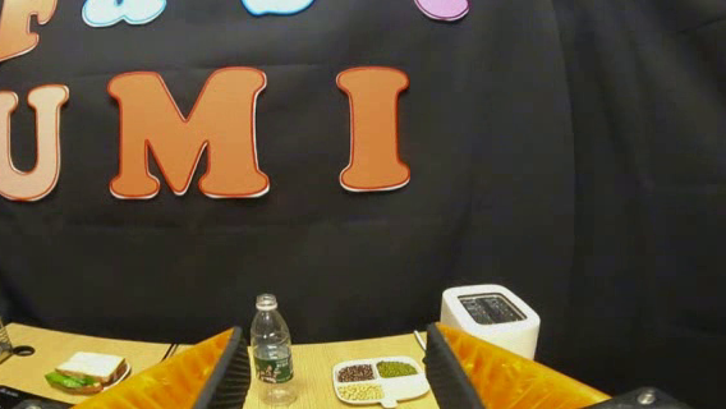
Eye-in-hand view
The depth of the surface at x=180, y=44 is 29.0 inches.
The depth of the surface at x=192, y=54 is 29.2 inches.
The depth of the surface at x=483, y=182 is 34.4 inches.
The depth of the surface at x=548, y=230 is 36.1 inches.
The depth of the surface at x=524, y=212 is 35.4 inches.
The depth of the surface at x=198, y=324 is 31.2 inches.
